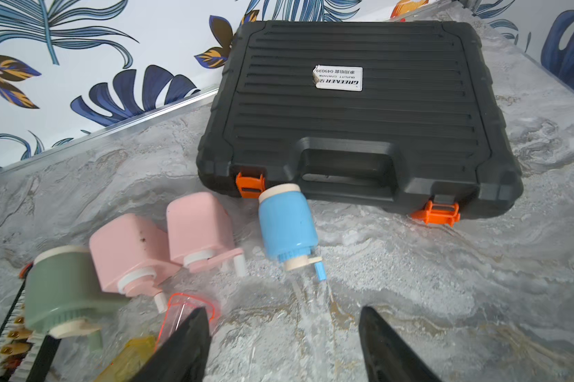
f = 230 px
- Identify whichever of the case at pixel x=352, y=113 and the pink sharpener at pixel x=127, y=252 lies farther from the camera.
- The farther one is the case.
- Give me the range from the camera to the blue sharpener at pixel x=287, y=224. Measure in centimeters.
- I'd estimate 22.9 centimeters.
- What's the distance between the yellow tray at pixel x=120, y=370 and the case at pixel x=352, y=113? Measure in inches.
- 15.0 inches
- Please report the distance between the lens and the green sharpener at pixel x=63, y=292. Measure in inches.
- Roughly 8.8 inches from the viewpoint.
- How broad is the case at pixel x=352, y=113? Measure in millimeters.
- The case at pixel x=352, y=113: about 356 millimeters.
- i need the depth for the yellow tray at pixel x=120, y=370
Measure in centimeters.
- 25.3 centimeters, roughly.
